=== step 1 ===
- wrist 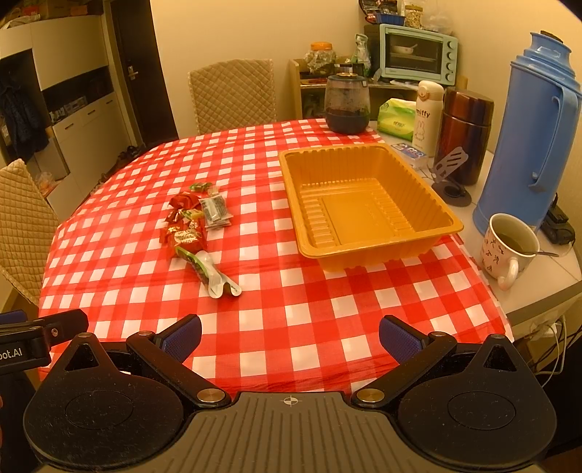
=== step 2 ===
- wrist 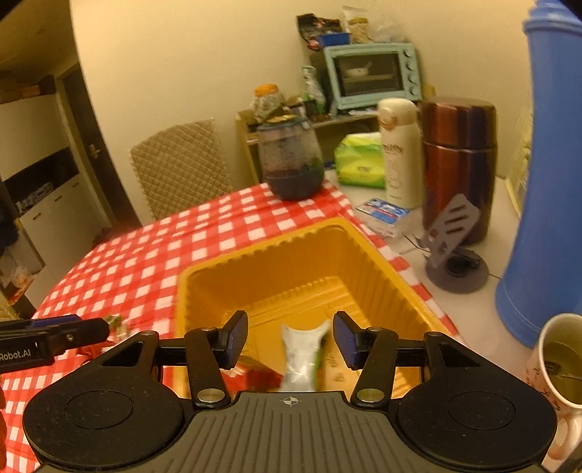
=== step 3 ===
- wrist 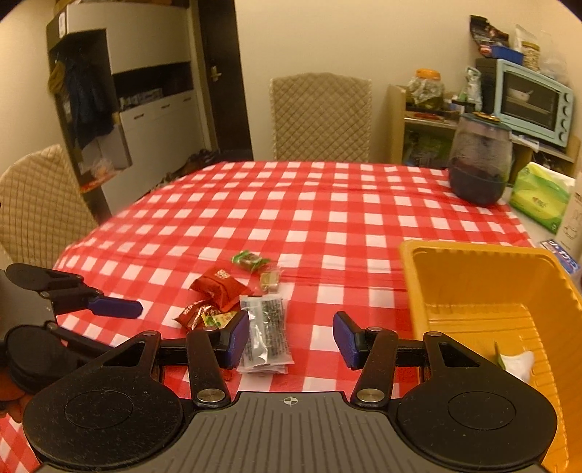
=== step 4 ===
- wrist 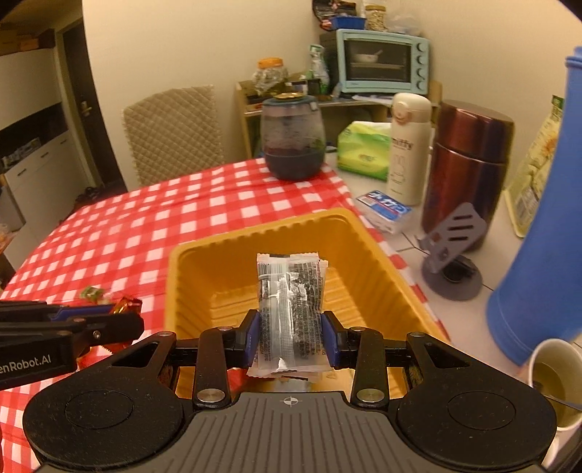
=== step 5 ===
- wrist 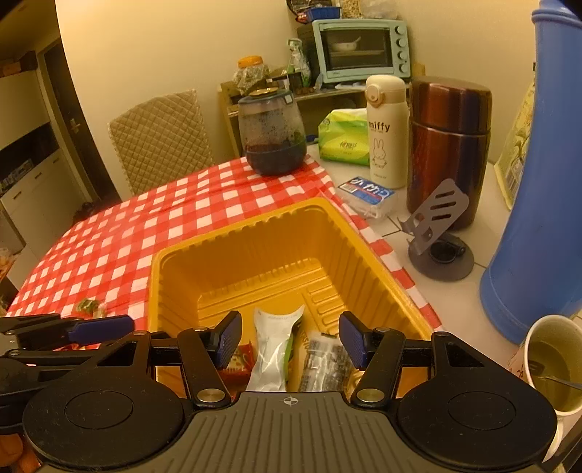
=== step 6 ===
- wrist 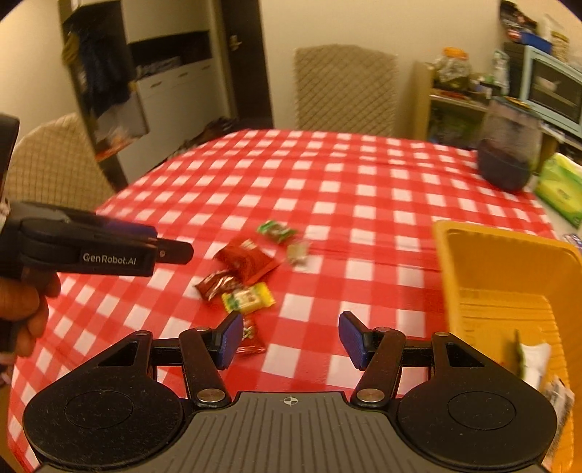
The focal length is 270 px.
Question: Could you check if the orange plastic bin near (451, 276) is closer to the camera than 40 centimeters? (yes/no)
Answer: Yes.

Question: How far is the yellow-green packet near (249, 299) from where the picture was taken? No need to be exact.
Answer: 25 centimeters.

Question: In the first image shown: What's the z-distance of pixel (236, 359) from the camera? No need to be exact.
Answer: 27 centimeters.

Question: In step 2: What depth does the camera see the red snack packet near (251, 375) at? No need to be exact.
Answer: 21 centimeters.

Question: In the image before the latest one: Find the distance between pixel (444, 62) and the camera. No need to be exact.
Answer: 77 centimeters.

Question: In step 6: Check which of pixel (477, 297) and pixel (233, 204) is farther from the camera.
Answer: Pixel (233, 204).

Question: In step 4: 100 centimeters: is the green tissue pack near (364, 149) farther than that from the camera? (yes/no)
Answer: No.

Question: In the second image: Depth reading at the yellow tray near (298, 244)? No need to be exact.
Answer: 33 centimeters.

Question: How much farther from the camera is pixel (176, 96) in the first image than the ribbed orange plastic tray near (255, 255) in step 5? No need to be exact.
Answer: 102 centimeters.

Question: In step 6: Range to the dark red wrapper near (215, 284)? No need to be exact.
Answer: 27 centimeters.

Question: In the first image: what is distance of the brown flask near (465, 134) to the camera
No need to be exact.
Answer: 42 centimeters.

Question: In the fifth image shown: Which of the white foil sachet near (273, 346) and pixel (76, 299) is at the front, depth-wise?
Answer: The white foil sachet near (273, 346).

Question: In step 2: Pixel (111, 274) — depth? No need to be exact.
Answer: 49 centimeters.

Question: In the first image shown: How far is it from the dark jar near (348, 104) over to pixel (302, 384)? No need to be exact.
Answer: 65 centimeters.

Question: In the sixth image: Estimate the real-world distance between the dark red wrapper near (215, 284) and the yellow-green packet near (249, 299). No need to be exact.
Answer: 4 centimeters.

